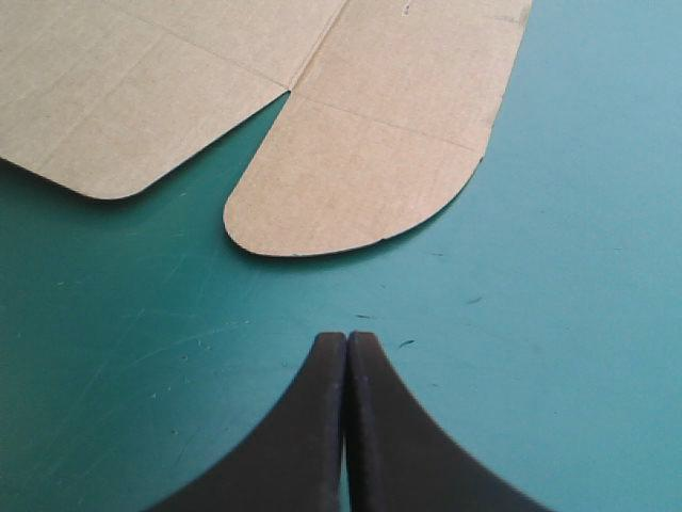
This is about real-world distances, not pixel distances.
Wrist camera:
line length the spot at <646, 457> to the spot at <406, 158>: 14 cm
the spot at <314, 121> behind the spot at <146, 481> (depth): 8 cm
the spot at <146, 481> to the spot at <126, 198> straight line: 11 cm
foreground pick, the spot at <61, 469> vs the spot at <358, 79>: the spot at <61, 469>
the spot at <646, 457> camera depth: 18 cm
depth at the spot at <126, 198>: 22 cm
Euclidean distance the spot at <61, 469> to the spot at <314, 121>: 17 cm
